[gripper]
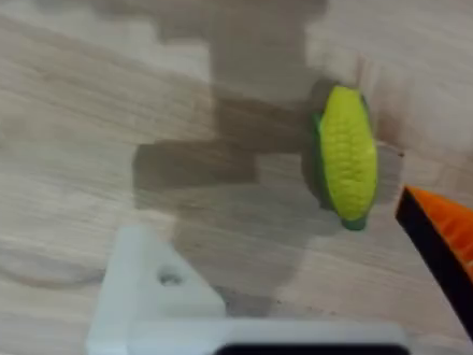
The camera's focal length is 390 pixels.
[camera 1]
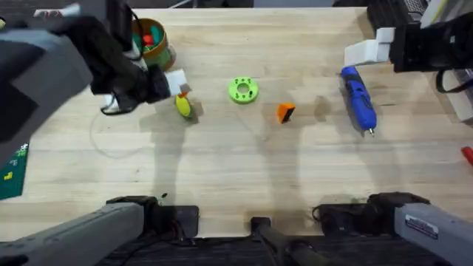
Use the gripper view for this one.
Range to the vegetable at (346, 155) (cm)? 23.8 cm
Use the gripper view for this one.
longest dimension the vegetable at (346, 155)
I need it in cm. 9.3 cm
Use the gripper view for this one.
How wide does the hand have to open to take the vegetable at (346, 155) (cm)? 3.4 cm
